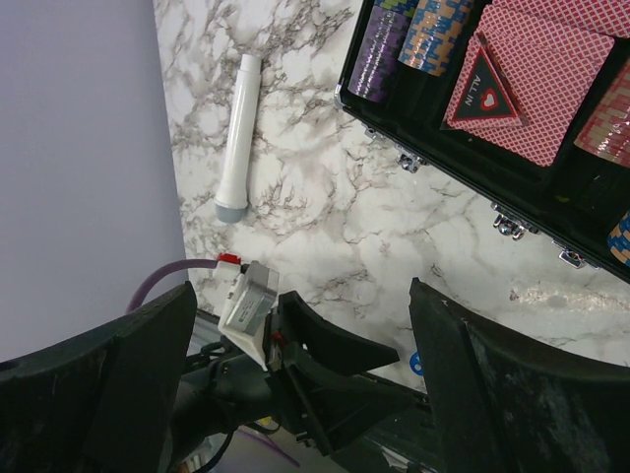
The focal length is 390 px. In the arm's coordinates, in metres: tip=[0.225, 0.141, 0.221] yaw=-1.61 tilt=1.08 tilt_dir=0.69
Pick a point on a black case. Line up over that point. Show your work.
Black case: pixel (574, 199)
Going straight down, the gripper lands at: (514, 240)
Gap right in the picture ≈ 0.028 m
Gap up in the picture ≈ 0.027 m
Picture right, in the arm's axes = (cos(yaw), sin(yaw)) = (cos(-1.61), sin(-1.61)) = (-0.039, -0.999)
Picture up, in the arm's axes = (-sin(yaw), cos(yaw)) = (0.999, -0.039)
Move = gap right · picture right + gap up · picture up = 0.028 · (-0.039, -0.999) + 0.027 · (0.999, -0.039) = (0.026, -0.029) m
New position = tip + move = (0.225, 0.141) + (0.026, -0.029) = (0.251, 0.112) m
Length of the move = √(0.026² + (-0.029)²) = 0.039 m
Lined up to begin with (within 0.02 m)? 0.039 ≥ 0.02, so no
